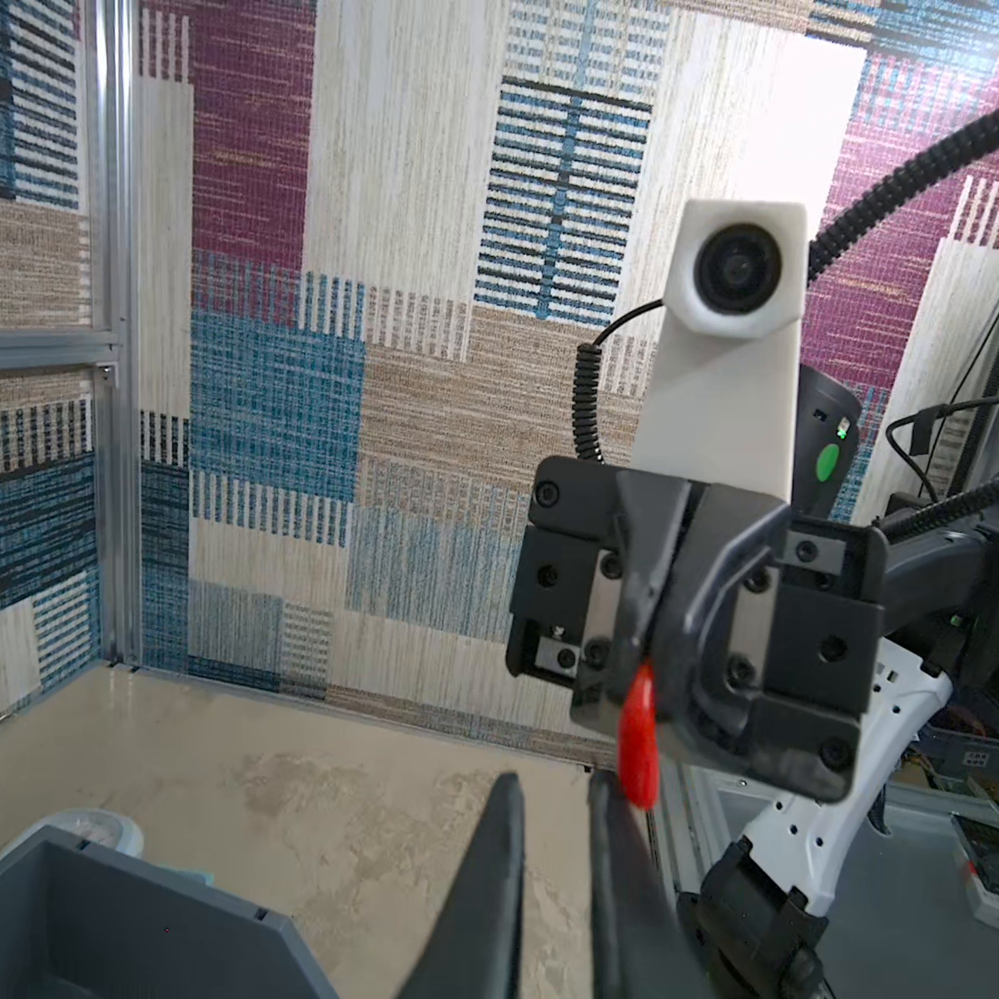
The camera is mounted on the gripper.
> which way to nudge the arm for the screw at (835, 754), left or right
right
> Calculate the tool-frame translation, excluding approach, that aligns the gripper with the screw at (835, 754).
right 68 mm / down 31 mm
